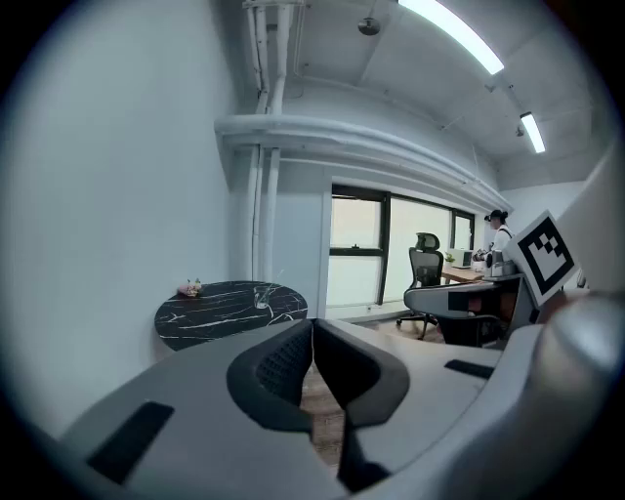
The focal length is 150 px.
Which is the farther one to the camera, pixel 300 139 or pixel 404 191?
pixel 404 191

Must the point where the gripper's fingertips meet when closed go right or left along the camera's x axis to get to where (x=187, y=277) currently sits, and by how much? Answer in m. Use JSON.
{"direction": "left", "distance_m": 0.896}

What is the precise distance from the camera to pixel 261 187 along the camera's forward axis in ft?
4.734

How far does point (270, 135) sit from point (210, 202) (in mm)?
863

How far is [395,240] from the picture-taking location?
2203 millimetres

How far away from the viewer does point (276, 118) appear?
998 millimetres

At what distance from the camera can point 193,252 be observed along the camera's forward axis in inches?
37.12

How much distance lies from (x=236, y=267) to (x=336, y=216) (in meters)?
1.470

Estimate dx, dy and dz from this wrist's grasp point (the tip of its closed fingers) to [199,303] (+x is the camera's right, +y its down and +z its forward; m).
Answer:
(-0.654, 0.268, 0.592)

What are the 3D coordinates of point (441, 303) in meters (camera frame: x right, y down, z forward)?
(0.130, 0.056, 0.115)

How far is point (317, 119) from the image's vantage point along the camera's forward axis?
104.2 cm

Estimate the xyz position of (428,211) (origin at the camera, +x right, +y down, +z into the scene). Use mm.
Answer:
(2139, -668, 2277)

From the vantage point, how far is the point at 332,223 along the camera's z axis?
206.0 cm

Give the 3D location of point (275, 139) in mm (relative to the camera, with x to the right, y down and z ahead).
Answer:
(-354, -1063, 1236)

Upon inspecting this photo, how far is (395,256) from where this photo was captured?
2224mm

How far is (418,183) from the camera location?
1859 mm

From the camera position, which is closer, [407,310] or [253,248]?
[253,248]

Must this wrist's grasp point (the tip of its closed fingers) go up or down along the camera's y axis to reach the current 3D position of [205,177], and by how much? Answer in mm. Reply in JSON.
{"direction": "up", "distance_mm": 638}

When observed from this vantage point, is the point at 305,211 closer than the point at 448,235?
Yes

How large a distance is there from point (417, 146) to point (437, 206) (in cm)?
168.9

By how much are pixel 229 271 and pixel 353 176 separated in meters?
1.911

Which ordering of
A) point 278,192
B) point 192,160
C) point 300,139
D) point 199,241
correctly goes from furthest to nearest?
point 278,192 > point 300,139 > point 199,241 > point 192,160

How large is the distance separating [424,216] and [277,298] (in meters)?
2.779

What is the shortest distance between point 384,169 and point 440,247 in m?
2.001

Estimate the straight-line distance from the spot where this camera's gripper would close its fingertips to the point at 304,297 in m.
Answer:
1.751

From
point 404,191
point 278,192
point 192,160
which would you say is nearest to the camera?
point 192,160

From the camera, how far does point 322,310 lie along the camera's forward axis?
1.808m
